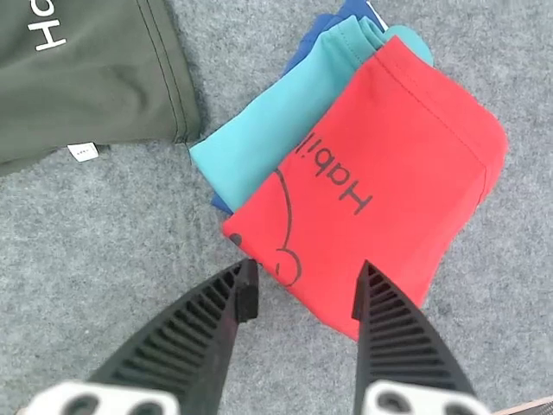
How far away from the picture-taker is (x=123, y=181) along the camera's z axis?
0.273m

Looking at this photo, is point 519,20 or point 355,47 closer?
point 355,47

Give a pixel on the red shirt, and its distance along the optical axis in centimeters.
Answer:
[389, 156], 25.2 centimeters

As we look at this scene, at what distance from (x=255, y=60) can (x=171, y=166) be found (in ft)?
0.334

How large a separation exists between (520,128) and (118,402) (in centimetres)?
38.8

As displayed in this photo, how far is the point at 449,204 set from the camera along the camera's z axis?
0.250m

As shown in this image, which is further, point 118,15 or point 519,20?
point 519,20

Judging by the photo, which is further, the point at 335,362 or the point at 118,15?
the point at 335,362

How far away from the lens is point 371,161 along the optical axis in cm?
25.3

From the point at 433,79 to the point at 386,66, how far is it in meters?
0.031

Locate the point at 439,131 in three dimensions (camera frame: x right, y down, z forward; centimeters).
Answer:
(9.8, -4.9, 24.9)

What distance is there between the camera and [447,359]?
0.285 ft

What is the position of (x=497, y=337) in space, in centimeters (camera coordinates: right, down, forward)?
(18.9, 11.6, 34.9)

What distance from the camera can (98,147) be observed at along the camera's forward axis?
270 mm

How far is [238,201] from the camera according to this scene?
261mm

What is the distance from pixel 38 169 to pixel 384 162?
229 mm

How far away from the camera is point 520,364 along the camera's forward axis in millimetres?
355

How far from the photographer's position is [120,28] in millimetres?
272
